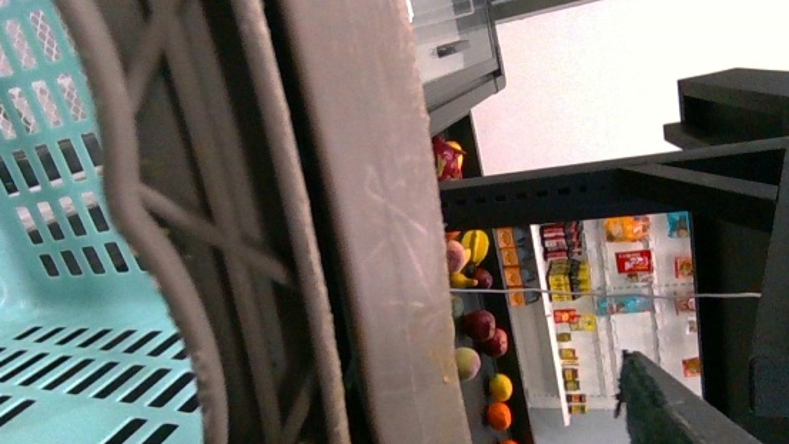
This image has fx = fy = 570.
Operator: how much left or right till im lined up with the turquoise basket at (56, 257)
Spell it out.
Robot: left by two hundred six millimetres
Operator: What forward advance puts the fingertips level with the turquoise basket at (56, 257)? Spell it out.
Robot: one hundred eighty-two millimetres
